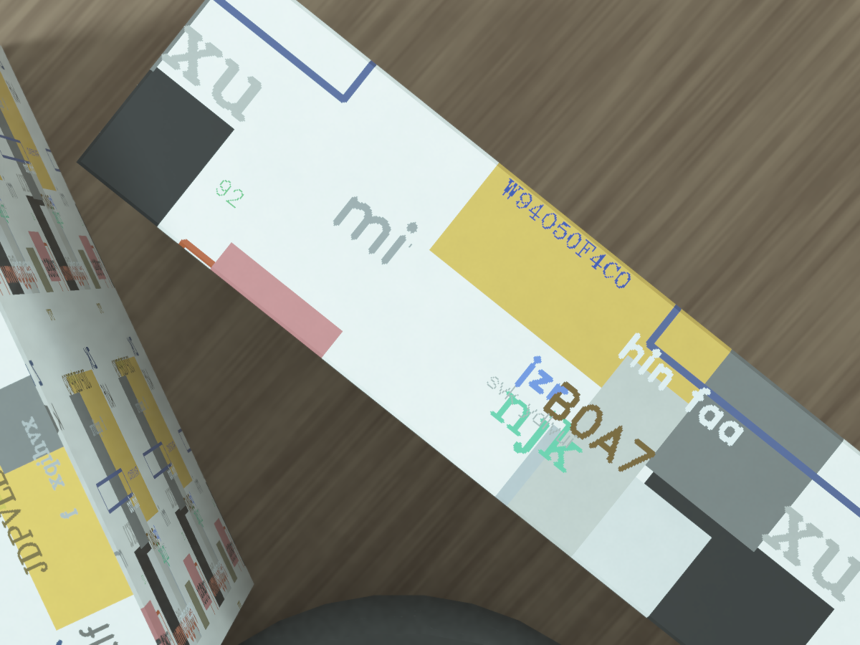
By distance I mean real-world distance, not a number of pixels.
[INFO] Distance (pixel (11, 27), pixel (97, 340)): 127 mm
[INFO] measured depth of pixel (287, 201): 573 mm
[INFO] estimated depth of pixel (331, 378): 736 mm
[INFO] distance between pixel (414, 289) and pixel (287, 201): 35 mm
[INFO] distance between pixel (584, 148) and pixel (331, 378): 99 mm
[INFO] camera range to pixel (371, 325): 574 mm
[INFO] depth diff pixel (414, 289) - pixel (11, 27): -160 mm
